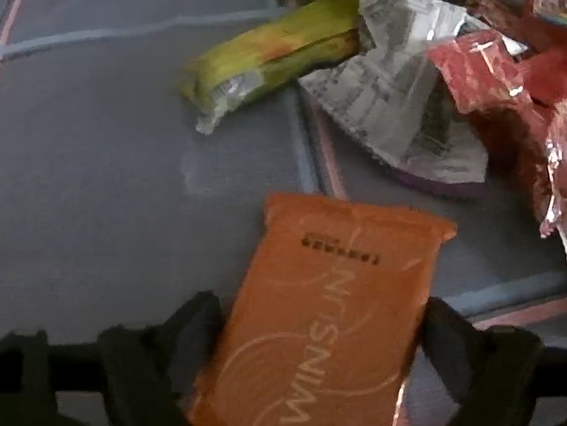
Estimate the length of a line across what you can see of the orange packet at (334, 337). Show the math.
True size ≈ 5.3 cm
Edges: (233, 305), (409, 362)
Size in pixels = √((409 - 233)² + (362 - 305)²) = 185 px
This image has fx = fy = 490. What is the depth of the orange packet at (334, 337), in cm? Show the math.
Distance = focal length · true size / size in pixels = 490 · 5.3 / 185 = 14.0 cm
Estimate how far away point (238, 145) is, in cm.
20.4
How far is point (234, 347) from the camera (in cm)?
13.1
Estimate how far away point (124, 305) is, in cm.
16.4
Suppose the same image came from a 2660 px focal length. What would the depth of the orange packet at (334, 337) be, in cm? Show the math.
Distance = focal length · true size / size in pixels = 2660 · 5.3 / 185 = 76.2 cm
